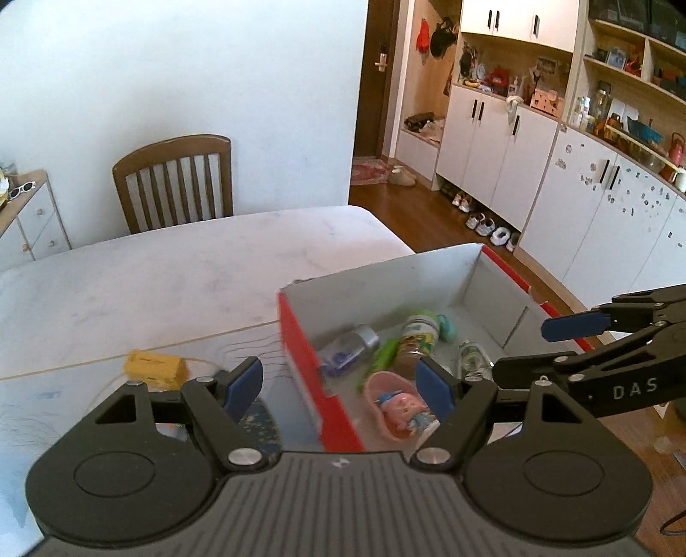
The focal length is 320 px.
Input: How far off is the point at (213, 137) from whoever took this picture?
Output: 1.022 meters
Input: Distance of the point at (406, 232) from the lens?
Output: 2.123 meters
Input: Give the depth of the point at (241, 265) relative to the camera.
Output: 0.507 meters
Input: Farther one, the point at (386, 115) or the point at (415, 420)?
Output: the point at (386, 115)
Input: how far is the point at (386, 115) from the point at (388, 408) in real life
Output: 3.152 meters
Input: How far does the camera sit from the point at (484, 213)?
Output: 2.219 meters
Input: Depth estimate for the point at (388, 408), please.
Output: 0.295 meters
